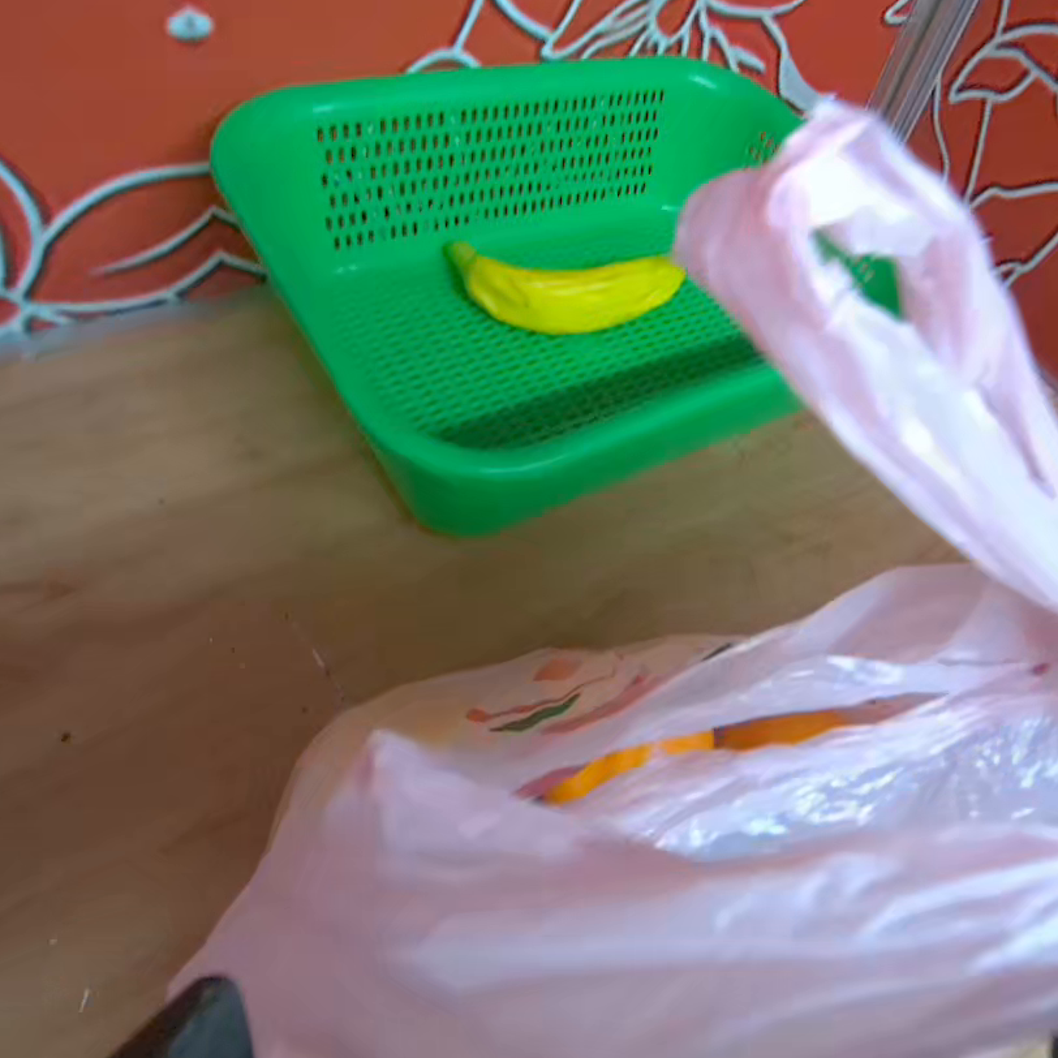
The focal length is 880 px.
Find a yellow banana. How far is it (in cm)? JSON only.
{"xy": [542, 301], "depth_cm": 52.7}
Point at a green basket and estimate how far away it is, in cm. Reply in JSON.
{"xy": [551, 166], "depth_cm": 58.3}
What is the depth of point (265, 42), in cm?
44.8
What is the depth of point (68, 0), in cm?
38.7
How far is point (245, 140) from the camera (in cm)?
44.0
